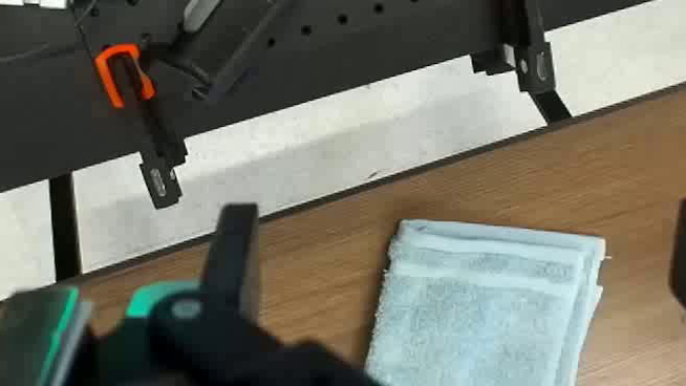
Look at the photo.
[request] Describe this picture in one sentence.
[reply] A folded pale blue-green towel lies on a wooden surface next to a black bench with holes in it, with dark gripper parts blurred at the edge of the view.
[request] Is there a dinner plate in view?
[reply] No, there is no dinner plate in view.
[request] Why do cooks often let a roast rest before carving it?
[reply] Resting helps the meat keep more of its juices when it is cut.
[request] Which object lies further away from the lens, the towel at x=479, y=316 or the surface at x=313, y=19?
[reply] the towel at x=479, y=316
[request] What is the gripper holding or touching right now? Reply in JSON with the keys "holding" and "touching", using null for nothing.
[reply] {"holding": null, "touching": null}
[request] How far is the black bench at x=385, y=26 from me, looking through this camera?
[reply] 52.7 centimetres
